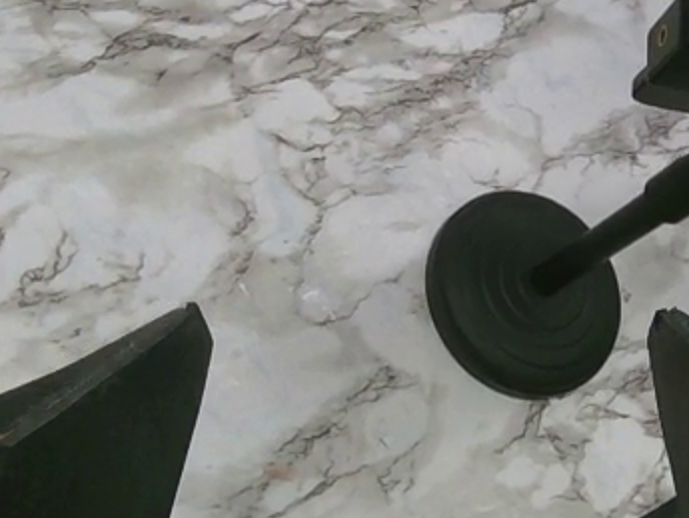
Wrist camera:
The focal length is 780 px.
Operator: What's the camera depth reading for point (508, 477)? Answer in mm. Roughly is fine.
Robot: 374 mm
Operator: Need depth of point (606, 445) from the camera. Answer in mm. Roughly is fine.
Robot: 396 mm
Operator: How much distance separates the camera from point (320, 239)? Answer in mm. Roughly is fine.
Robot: 386 mm
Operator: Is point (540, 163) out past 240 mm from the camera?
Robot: yes
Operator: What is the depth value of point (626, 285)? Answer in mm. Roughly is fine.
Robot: 437 mm
